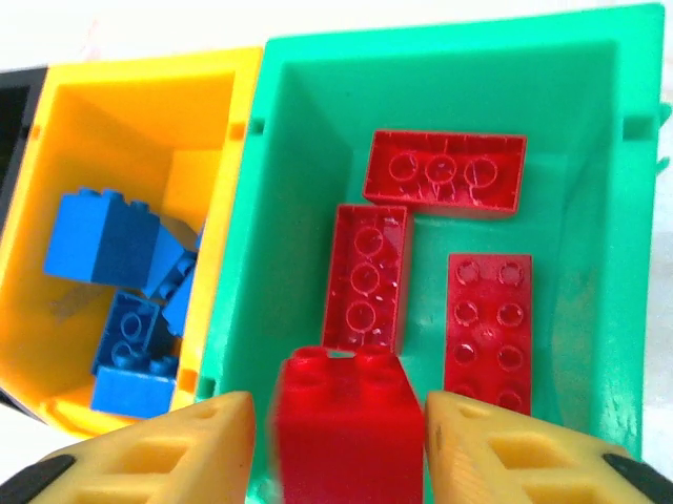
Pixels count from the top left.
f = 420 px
A grasp on the red lego seen at [440, 173] requires a jaw opening of about 34 mm.
The longest measurement of the red lego seen at [440, 173] is around 62 mm.
When the red lego seen at [440, 173] and the tall red plastic studded brick seen at [347, 417] are compared by camera distance, the farther is the red lego.
The estimated depth of the green plastic bin from the camera is 125 mm.
